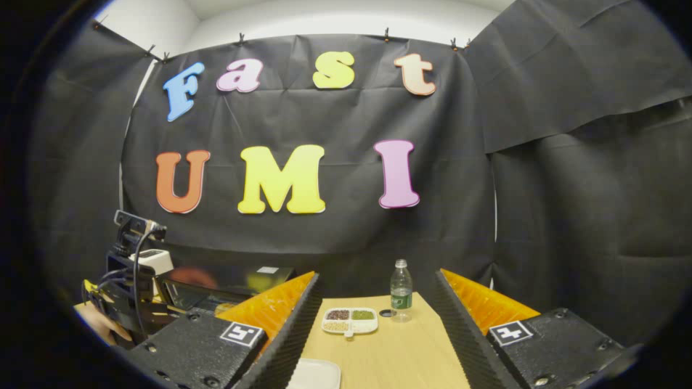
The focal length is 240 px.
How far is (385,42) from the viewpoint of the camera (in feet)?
3.26

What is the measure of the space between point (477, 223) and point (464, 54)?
1.07 m

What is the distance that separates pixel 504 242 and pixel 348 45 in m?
1.30

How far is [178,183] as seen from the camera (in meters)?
0.84

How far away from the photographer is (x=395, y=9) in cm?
103.6

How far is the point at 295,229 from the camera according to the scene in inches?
33.69

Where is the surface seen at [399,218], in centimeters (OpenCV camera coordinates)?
(20.6, 10.5, 87.8)

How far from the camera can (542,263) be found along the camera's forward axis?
0.55 metres

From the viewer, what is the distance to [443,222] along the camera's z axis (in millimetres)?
881

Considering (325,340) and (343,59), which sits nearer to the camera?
(325,340)

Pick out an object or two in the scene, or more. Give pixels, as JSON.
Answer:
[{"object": "water bottle", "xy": [401, 291]}, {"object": "bare white plate", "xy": [315, 377]}]

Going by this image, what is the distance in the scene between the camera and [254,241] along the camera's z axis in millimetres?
837

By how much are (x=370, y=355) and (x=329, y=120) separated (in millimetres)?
948

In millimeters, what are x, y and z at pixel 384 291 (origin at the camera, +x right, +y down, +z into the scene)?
(140, 433, 830)

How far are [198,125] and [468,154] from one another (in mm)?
1241

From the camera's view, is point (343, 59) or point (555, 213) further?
point (343, 59)

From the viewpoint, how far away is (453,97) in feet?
3.09

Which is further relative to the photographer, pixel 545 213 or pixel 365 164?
pixel 365 164
